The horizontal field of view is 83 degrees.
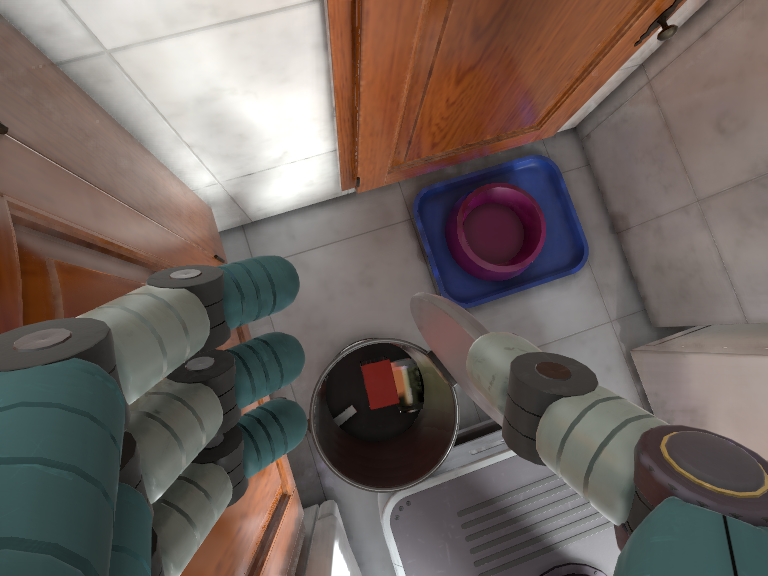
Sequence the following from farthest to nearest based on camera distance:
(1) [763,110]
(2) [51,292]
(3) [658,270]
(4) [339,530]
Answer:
(3) [658,270] > (4) [339,530] > (1) [763,110] > (2) [51,292]

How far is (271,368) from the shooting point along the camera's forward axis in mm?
181

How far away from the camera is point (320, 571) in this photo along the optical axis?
682mm

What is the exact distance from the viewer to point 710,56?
75.6 centimetres

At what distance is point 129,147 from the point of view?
21.75 inches

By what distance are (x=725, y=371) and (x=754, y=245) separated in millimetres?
237

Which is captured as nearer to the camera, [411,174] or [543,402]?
[543,402]

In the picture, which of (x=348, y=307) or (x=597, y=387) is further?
(x=348, y=307)

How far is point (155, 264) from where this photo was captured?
51.8cm

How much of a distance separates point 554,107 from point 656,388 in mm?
685

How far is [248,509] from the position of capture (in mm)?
558

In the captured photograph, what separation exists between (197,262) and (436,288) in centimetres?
59.5

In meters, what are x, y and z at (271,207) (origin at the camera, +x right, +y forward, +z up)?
(-0.266, 1.019, 0.190)

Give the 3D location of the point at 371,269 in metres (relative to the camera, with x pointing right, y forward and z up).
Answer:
(-0.031, 1.082, 0.046)

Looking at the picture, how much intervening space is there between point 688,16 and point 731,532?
973 millimetres

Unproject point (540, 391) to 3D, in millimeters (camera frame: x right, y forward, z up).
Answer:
(54, 150, -36)

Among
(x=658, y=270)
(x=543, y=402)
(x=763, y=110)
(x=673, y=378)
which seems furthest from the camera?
(x=658, y=270)

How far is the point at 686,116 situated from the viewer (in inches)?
32.95

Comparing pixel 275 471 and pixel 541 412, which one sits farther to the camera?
pixel 275 471

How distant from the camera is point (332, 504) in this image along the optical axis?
96.2cm

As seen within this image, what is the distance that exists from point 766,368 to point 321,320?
864mm

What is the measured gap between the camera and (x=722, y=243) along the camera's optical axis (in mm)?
847
